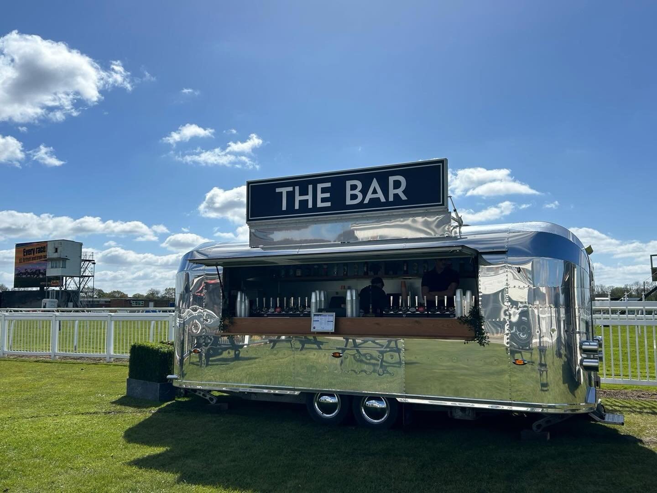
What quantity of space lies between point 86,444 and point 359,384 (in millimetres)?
3217

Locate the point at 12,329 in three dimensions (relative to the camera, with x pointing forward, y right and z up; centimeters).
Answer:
(1455, -879, -231)

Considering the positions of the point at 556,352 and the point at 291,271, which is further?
the point at 291,271

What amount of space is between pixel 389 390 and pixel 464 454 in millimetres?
1097

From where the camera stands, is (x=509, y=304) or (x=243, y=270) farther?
(x=243, y=270)

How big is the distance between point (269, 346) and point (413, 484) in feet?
9.30

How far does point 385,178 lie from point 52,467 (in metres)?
5.03

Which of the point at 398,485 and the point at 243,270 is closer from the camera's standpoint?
the point at 398,485

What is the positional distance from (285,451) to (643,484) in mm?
3449

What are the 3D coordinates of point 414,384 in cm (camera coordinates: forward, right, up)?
(608, 100, -160)

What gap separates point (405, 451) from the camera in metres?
5.64

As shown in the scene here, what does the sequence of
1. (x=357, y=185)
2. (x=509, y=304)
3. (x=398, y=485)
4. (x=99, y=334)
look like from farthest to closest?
(x=99, y=334), (x=357, y=185), (x=509, y=304), (x=398, y=485)

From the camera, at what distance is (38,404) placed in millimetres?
8117

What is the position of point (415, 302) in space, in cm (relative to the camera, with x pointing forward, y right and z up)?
(800, 133, -86)

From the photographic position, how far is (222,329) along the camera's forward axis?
7348mm

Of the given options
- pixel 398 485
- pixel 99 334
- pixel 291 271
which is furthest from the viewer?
pixel 99 334

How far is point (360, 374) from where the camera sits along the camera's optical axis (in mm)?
6391

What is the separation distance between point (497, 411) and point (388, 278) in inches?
110

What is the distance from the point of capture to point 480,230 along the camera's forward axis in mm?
6285

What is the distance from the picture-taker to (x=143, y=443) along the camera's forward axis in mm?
6055

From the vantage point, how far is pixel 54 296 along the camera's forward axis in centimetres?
5006

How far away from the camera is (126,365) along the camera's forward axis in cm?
1195

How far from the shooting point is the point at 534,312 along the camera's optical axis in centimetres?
563
